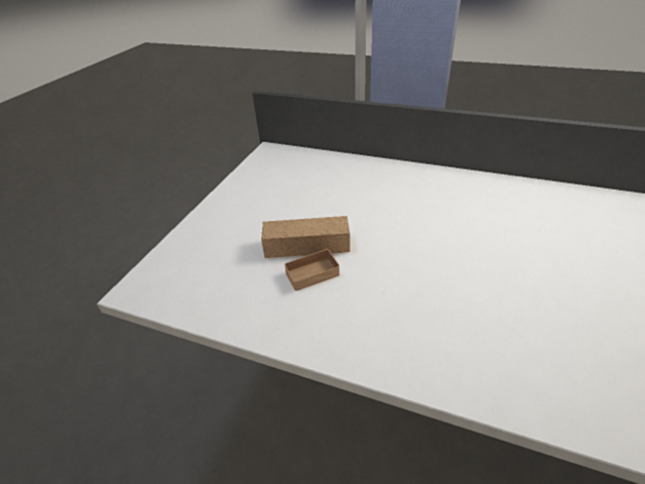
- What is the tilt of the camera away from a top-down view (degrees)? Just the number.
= 50
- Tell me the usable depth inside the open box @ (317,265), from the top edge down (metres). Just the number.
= 0.026
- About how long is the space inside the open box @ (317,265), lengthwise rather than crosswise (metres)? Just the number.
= 0.101
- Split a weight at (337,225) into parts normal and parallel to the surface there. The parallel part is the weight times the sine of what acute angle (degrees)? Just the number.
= 0
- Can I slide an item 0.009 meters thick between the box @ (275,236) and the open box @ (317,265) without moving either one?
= Yep.
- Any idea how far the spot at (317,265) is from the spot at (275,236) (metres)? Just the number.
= 0.113
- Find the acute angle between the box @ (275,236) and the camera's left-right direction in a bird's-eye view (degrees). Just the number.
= 3
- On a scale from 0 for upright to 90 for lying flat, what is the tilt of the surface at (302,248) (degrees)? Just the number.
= 0
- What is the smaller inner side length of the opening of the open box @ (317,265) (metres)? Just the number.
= 0.059
